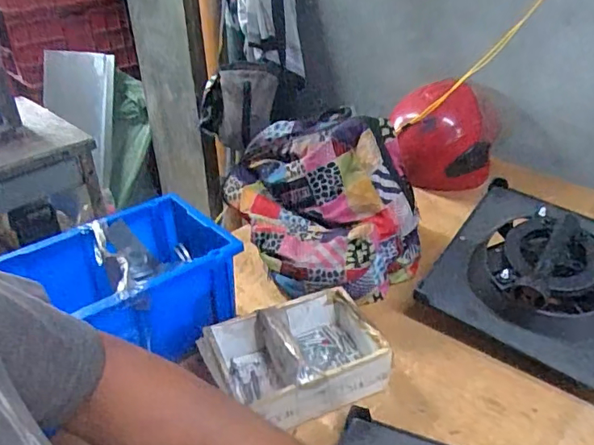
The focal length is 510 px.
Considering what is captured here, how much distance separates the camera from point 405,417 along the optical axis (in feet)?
2.213

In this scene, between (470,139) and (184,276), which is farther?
(470,139)

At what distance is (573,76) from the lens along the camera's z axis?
1105 mm

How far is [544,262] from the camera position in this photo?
2.414 ft

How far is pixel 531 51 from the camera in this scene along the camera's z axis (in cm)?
110.9

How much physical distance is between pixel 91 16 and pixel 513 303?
7.005 ft

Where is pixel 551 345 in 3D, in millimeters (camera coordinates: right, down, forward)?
(358, 173, 723)

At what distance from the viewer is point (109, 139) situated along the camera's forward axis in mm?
2364

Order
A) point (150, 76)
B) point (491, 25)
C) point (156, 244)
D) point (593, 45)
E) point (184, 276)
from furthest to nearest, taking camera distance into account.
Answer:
point (150, 76)
point (491, 25)
point (593, 45)
point (156, 244)
point (184, 276)

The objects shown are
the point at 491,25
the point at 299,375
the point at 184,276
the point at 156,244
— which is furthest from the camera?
the point at 491,25

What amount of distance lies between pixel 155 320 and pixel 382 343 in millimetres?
307

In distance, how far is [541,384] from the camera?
0.706 m

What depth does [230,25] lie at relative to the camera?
147.0 cm

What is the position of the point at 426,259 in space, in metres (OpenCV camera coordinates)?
(0.239, 0.069, 0.948)

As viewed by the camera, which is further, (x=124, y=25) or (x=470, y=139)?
(x=124, y=25)

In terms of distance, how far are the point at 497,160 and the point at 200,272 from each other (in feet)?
2.707

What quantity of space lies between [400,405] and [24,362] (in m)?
0.506

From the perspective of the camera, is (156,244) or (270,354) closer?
(270,354)

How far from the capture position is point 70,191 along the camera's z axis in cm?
163.8

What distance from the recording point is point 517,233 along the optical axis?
80.8 centimetres

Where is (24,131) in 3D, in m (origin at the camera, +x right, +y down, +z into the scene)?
(-0.859, -0.286, 1.623)

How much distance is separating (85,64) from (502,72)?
68.06 inches

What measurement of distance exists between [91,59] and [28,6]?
1.143 ft
